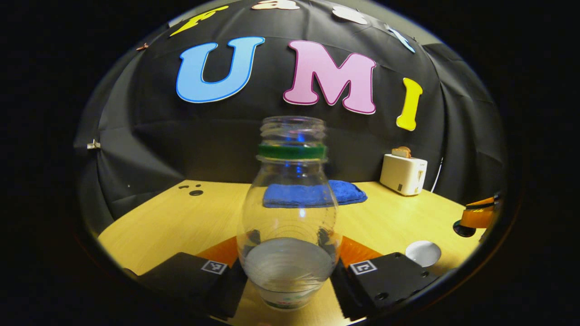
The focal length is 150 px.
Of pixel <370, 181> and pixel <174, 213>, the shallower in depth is pixel <174, 213>.
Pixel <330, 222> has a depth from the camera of 3 inches.
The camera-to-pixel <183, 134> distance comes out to 16 inches.
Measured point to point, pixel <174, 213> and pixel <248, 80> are 19 inches apart.
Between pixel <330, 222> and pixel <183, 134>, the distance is 22 inches.
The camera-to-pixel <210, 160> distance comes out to 19 inches.
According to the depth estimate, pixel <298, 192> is 3 inches from the camera.
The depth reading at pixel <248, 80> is 15 inches.
